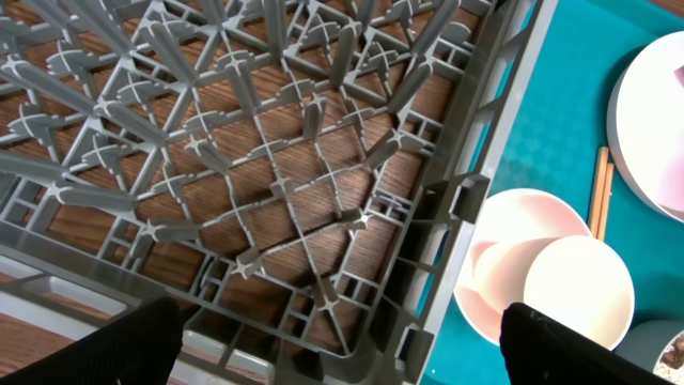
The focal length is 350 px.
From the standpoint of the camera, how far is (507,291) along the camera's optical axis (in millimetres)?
233

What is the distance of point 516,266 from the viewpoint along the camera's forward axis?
0.228 metres

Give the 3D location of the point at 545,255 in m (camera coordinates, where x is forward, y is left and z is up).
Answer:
(0.215, -0.127, -0.038)

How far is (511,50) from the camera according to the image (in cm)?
23.7

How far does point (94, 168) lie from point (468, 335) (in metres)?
0.333

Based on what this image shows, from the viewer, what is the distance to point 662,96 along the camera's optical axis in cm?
33.1

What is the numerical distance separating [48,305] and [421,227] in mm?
228

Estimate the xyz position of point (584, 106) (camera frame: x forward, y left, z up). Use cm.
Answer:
(32.6, -22.9, 8.3)

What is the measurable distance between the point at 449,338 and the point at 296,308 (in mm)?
131

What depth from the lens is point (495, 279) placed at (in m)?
0.253

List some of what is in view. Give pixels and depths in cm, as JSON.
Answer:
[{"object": "teal tray", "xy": [545, 118], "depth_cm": 32.0}, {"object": "white cup", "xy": [578, 289], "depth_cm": 21.8}]

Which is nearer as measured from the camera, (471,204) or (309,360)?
(471,204)

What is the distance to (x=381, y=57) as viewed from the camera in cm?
27.6

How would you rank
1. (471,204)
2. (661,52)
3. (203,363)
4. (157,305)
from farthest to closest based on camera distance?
(661,52)
(471,204)
(203,363)
(157,305)

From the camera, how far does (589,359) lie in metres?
0.064

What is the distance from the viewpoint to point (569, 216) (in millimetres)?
266

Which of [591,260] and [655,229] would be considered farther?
[655,229]

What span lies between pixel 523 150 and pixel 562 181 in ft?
0.156
